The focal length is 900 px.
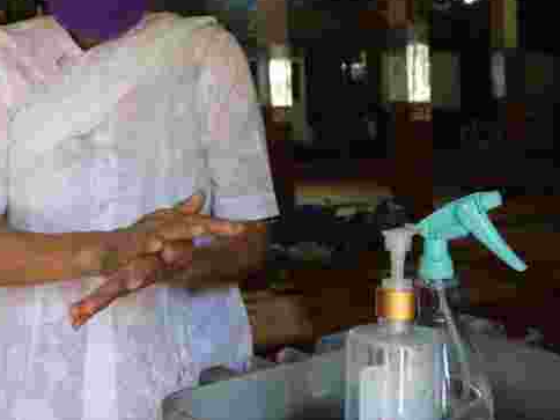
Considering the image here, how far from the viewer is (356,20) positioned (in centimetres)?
1783

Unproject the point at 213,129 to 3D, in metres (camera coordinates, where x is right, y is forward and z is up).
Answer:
(-0.09, 1.16, 0.11)

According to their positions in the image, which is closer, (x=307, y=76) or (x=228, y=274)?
(x=228, y=274)

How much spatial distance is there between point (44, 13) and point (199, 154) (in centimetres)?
35

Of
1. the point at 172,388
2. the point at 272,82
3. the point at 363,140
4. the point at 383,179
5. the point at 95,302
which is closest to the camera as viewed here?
the point at 95,302

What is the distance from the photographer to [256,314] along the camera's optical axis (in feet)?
15.5

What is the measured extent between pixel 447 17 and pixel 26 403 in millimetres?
18807

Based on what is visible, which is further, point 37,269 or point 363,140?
point 363,140

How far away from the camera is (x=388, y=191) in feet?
36.6

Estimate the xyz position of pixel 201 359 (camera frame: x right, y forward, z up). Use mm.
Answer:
(-103, 1198, -195)

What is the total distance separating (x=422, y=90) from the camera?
27.8ft

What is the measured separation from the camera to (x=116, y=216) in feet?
3.65

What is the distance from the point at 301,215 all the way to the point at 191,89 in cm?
671

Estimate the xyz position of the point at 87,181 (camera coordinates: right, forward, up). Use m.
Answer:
(-0.24, 1.10, 0.04)

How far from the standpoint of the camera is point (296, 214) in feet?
26.0

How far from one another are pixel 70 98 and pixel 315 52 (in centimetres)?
1753

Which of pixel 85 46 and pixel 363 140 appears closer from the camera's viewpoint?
pixel 85 46

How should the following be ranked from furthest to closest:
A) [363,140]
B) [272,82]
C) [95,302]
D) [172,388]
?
[363,140]
[272,82]
[172,388]
[95,302]

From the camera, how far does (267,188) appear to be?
120 cm

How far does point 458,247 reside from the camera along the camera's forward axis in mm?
7253

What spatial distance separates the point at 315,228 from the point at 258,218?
6.40 meters

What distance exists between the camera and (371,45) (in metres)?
18.1

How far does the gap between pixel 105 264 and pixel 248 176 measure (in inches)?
9.8
